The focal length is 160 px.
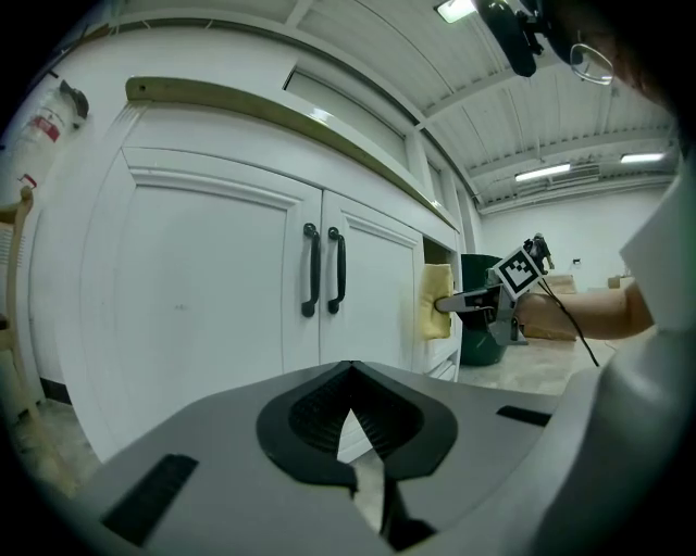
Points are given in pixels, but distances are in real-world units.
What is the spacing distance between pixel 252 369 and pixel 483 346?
124.1 centimetres

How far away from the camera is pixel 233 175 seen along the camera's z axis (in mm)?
153

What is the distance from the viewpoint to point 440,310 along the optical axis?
0.294 m

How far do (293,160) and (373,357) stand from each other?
1.126 ft

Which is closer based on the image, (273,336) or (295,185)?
(273,336)

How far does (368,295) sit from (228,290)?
202 mm

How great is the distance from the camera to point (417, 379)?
7.6cm

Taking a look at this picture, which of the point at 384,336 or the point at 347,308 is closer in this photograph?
the point at 347,308

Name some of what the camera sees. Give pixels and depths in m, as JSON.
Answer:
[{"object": "dark green bin", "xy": [479, 349], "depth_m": 0.856}, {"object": "cloth", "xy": [435, 324], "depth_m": 0.297}]

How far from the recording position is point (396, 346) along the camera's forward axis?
313 millimetres

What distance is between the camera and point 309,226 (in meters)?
0.211

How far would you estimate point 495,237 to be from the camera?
11.623 feet

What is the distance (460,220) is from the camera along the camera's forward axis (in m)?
2.316

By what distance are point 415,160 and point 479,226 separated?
9.929 ft

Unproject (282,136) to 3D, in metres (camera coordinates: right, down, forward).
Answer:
(-0.099, -0.213, 0.189)

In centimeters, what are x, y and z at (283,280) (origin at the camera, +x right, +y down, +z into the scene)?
(-7.9, 0.3, 19.0)

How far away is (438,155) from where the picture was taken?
2178mm

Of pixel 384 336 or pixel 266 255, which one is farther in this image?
pixel 384 336
